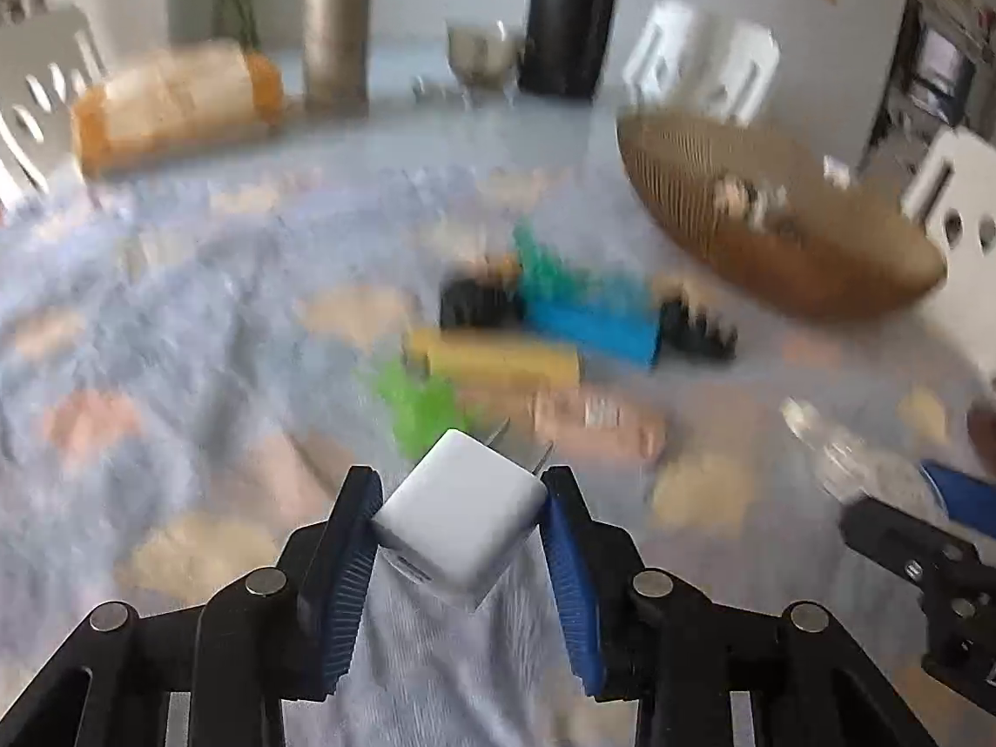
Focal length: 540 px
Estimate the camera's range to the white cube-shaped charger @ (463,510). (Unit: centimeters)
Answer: 9.9 cm
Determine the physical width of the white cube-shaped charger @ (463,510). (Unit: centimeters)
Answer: 2.5 cm
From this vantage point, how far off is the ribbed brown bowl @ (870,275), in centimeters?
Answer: 21.2 cm
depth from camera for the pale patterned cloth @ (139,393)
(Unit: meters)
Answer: 0.206 m
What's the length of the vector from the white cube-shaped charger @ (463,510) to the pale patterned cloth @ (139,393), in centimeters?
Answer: 17.7 cm
